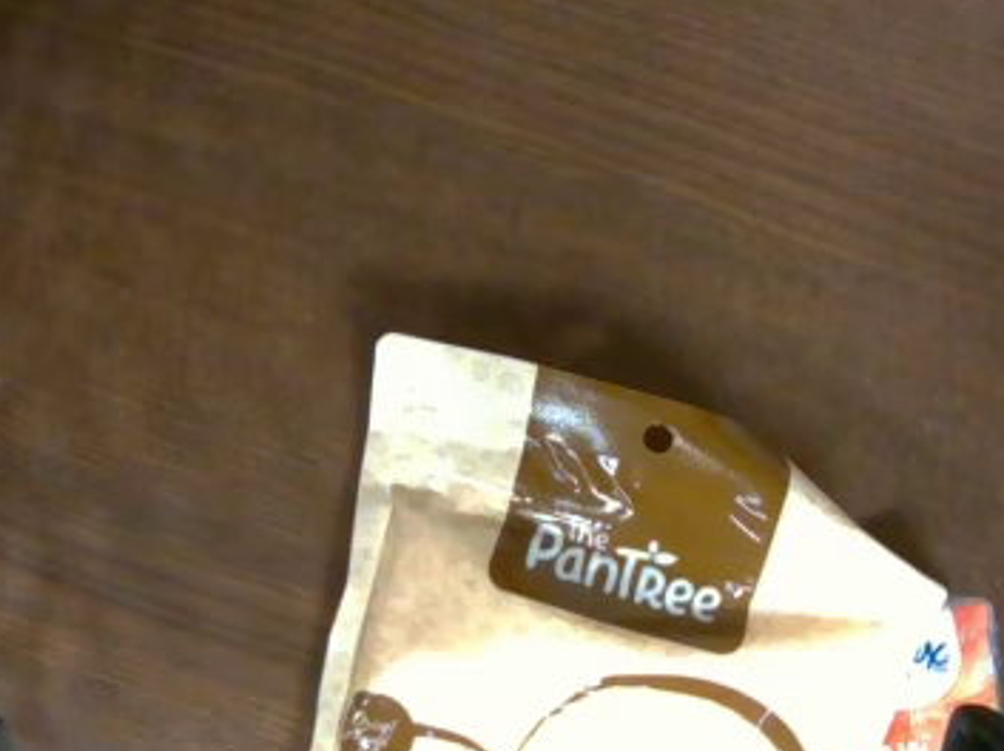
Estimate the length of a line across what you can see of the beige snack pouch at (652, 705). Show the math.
Real size ≈ 15.1 cm
Edges: (330, 640), (874, 750)
Size in pixels = √((874 − 330)² + (750 − 640)²) = 555 px
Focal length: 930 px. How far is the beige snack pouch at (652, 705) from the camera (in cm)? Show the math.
Depth = focal length × real size / size in pixels = 930 × 15.1 / 555 = 25.3 cm
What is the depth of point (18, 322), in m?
0.28
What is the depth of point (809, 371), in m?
0.27
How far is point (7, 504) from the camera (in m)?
0.28
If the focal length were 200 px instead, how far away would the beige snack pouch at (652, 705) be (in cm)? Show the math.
Depth = focal length × real size / size in pixels = 200 × 15.1 / 555 = 5.4 cm
